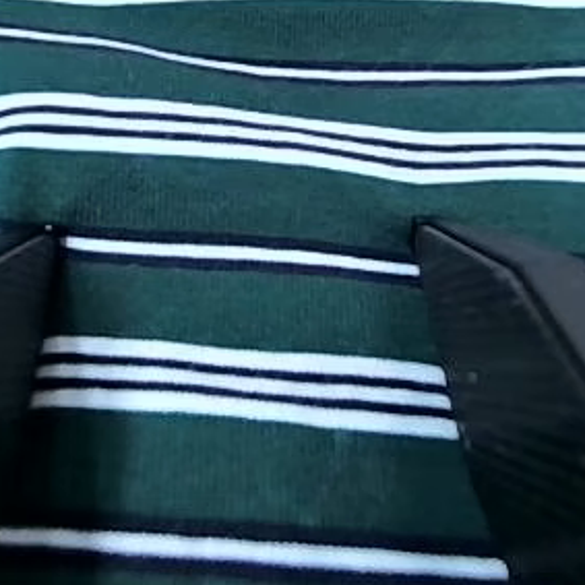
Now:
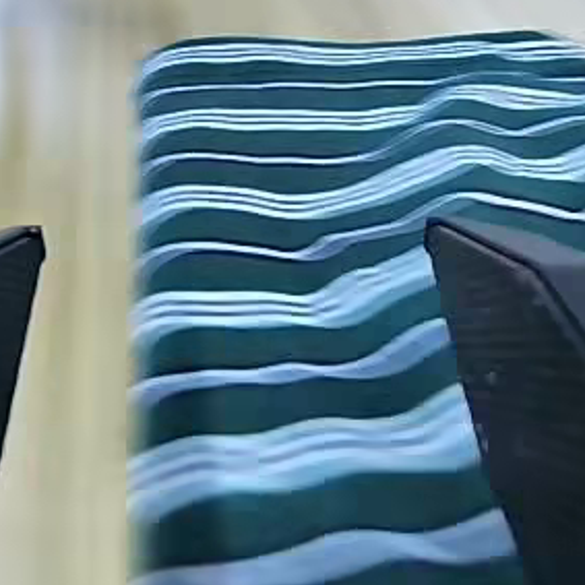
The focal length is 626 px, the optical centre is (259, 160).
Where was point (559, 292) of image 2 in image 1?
on the gripper
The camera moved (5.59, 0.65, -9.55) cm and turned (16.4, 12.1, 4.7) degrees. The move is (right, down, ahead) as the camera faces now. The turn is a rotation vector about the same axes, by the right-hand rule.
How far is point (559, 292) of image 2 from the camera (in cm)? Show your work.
In image 1: it moves with the camera, so can't triangulate
Depth by eye: about 6.7 cm
